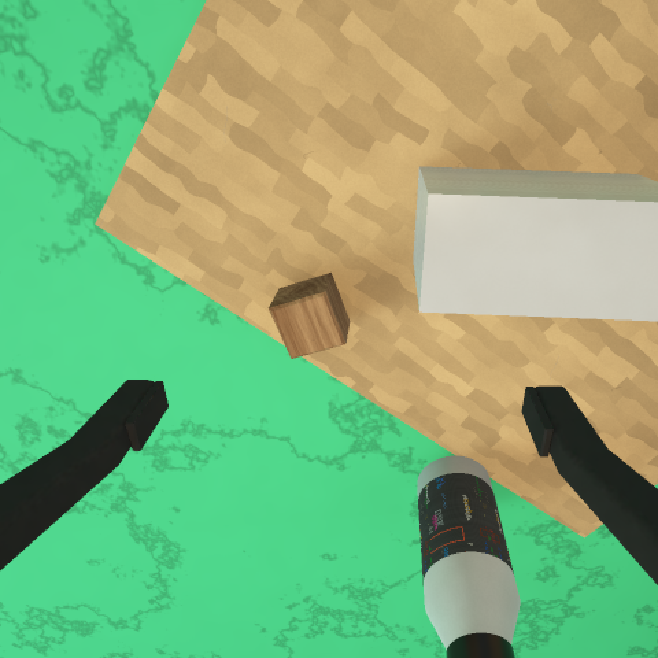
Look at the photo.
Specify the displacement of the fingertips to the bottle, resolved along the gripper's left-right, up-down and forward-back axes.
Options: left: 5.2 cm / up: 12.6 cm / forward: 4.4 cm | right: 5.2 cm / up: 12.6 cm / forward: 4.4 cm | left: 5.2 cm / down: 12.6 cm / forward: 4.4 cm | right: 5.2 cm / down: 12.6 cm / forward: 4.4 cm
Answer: right: 5.2 cm / down: 12.6 cm / forward: 4.4 cm
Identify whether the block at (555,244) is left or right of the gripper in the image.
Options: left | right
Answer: right
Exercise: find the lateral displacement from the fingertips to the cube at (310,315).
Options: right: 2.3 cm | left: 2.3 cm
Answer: left: 2.3 cm
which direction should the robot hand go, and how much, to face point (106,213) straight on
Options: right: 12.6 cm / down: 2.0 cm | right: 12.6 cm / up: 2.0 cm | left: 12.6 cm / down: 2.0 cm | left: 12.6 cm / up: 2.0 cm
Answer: left: 12.6 cm / up: 2.0 cm
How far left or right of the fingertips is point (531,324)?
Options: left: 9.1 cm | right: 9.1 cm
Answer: right: 9.1 cm
